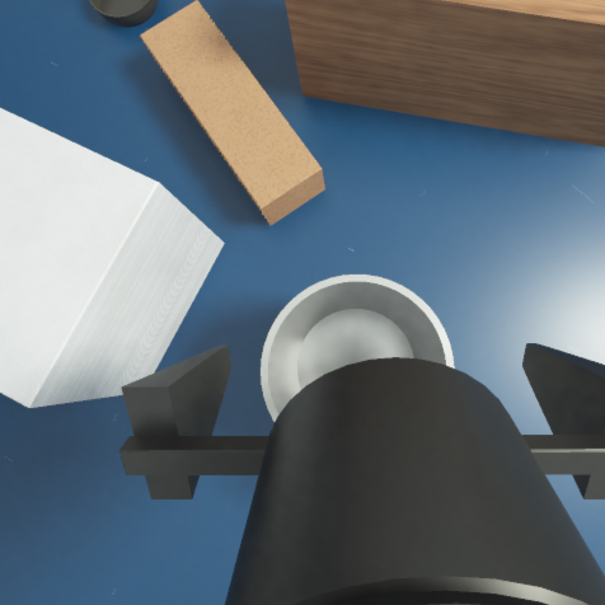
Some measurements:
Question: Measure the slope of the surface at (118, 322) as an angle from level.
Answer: 90 degrees.

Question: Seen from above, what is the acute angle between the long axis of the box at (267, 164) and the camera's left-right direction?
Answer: 56 degrees.

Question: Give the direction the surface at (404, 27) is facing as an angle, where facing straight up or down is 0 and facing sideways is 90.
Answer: 90 degrees.

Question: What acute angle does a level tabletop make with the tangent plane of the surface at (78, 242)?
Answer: 0 degrees.

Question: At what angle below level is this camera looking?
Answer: 79 degrees.

